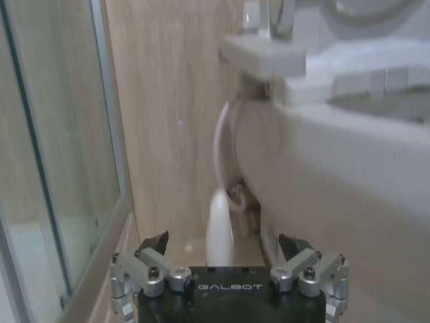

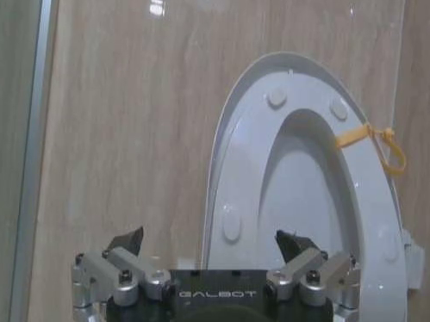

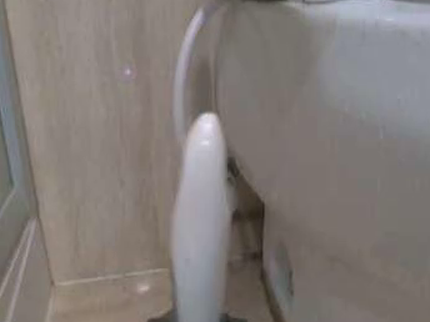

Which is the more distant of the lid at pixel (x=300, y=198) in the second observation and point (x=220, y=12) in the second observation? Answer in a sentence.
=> The more distant is point (x=220, y=12) in the second observation.
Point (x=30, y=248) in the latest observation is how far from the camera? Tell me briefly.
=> Approximately 0.696 metres.
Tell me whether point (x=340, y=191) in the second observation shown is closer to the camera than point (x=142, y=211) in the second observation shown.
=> yes
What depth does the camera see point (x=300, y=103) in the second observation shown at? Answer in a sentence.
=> It's roughly 0.552 metres from the lens.
